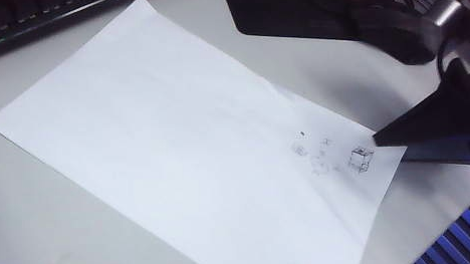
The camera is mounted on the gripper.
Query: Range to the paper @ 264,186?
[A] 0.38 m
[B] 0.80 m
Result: A
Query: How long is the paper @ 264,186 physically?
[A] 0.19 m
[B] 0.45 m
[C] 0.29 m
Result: C
